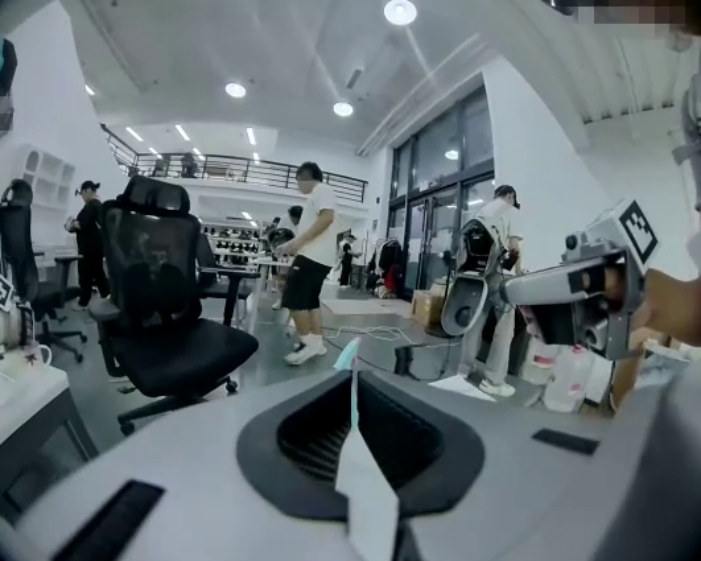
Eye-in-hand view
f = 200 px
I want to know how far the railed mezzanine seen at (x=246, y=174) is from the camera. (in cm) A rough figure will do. 497 centimetres
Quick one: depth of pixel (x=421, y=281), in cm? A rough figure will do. 411 centimetres
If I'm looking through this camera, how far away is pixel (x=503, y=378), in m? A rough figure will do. 1.14 metres
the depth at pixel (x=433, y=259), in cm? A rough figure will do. 384 centimetres
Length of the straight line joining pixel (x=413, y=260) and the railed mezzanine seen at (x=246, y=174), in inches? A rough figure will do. 204 inches
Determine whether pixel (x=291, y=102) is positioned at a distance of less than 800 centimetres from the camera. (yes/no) yes
